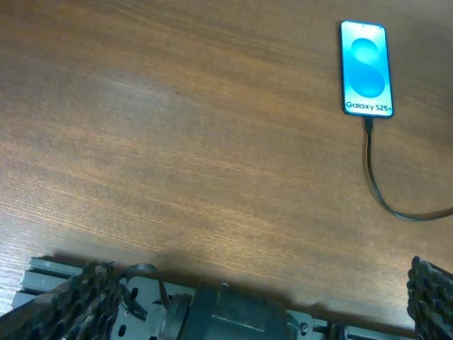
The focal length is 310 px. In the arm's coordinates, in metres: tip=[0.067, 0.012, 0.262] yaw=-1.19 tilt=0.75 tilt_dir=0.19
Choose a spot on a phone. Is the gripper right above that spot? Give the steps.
Phone: pixel (365, 66)
Spot straight below the gripper: (225, 264)
Offset right in the picture ≈ 0.194 m
Offset up in the picture ≈ 0.283 m
Picture right, in the arm's axes = (cos(yaw), sin(yaw)) = (cos(-1.19), sin(-1.19)) = (0.372, -0.928)
Picture up, in the arm's axes = (-sin(yaw), cos(yaw)) = (0.928, 0.372)
Move = offset right · picture right + offset up · picture up = 0.194 · (0.372, -0.928) + 0.283 · (0.928, 0.372) = (0.335, -0.075) m
Goal = tip + move = (0.067, 0.012) + (0.335, -0.075) = (0.402, -0.063) m
Distance to move = √(0.335² + (-0.075)²) = 0.343 m
Lined up (within 0.02 m)? 0.343 ≥ 0.02, so no
